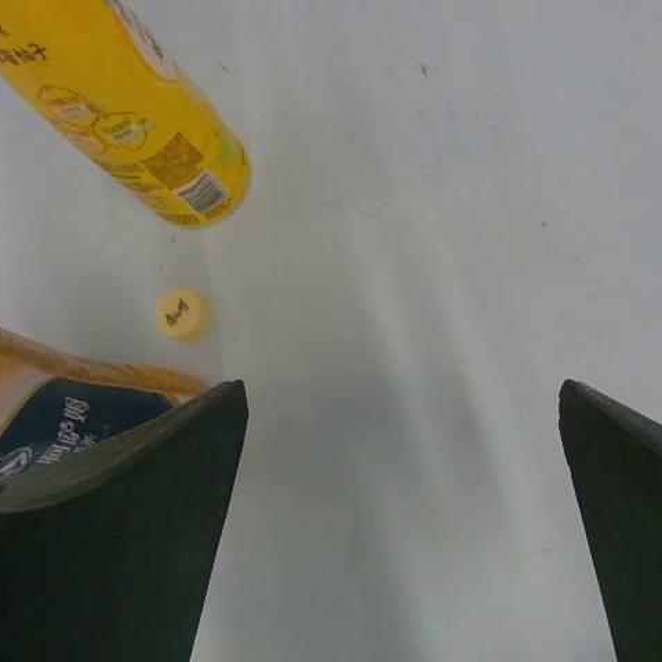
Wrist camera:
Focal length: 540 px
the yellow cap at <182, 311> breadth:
3.1 centimeters
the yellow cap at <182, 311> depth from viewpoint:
30.9 centimeters
